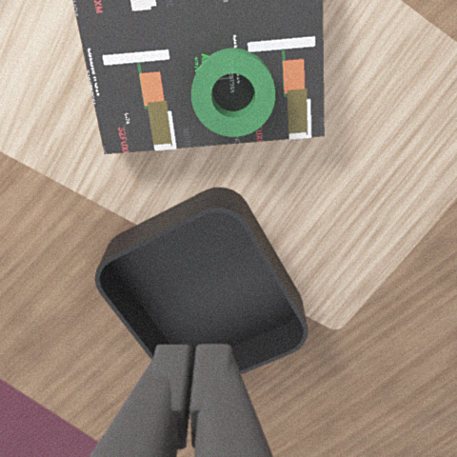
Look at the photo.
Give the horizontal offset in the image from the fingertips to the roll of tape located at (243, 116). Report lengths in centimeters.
1.5 centimeters to the right.
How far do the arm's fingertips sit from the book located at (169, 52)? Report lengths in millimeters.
Approximately 307 millimeters.
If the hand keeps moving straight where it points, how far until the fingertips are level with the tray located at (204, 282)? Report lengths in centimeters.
Approximately 32.6 centimeters.
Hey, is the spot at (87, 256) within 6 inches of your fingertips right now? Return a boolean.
False
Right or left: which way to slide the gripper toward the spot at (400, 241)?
Right.
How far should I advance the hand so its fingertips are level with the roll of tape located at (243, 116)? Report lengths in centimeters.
Approximately 28.4 centimeters.
